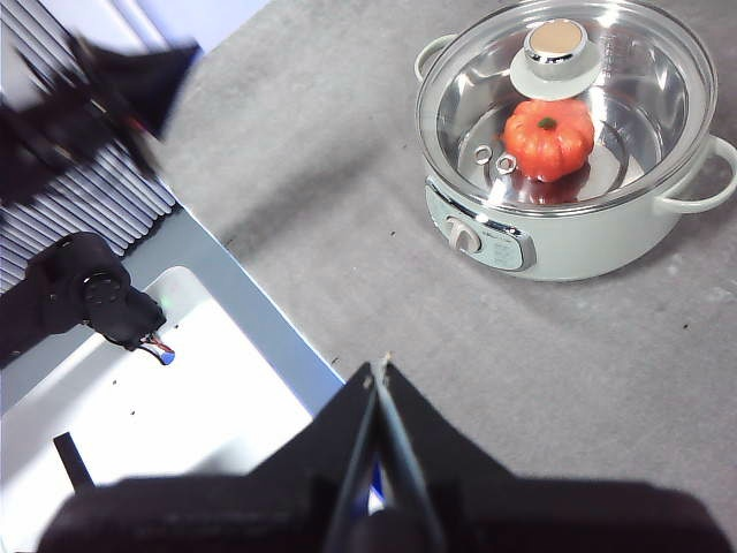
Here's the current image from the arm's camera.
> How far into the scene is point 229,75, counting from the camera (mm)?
785 millimeters
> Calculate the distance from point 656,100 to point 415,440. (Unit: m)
0.482 meters
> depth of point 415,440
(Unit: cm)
9.0 centimeters
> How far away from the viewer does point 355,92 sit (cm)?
69.9 centimeters
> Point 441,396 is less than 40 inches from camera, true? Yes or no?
yes
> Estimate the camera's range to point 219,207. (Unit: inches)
26.4 inches
